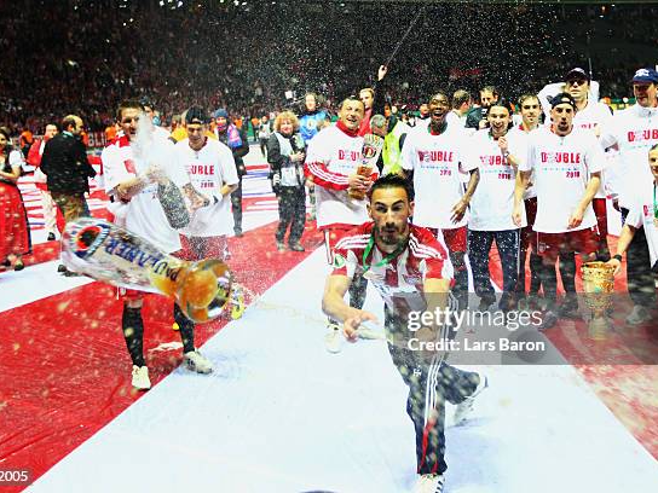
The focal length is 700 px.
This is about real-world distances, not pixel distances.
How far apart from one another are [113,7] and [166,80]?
6582mm

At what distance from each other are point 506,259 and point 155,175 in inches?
123

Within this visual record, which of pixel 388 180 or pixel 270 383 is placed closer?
pixel 388 180

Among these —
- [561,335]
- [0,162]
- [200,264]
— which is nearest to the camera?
[200,264]

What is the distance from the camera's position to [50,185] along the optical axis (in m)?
8.68

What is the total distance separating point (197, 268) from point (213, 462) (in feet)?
3.37

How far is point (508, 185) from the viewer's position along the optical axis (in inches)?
246

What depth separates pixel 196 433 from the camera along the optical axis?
4.00m

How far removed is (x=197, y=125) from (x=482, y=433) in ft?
11.2

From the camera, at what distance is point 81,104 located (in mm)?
40981

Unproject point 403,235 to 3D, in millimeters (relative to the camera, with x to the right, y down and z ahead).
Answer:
(342, -53, 3224)

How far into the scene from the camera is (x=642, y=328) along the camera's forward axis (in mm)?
5798

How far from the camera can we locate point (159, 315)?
6.78 m

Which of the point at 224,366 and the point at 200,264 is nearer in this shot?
the point at 200,264

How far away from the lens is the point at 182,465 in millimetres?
3609

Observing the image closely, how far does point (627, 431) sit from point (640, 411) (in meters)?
0.36

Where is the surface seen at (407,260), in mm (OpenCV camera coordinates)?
(367, 65, 3296)

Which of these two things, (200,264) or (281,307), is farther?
(281,307)

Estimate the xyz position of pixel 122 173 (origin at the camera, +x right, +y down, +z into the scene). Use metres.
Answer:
(-1.40, -0.50, 4.77)

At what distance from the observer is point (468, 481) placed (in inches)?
135

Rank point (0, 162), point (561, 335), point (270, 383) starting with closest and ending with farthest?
point (270, 383)
point (561, 335)
point (0, 162)

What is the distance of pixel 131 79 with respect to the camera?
44894 millimetres

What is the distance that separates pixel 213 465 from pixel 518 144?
13.1 ft
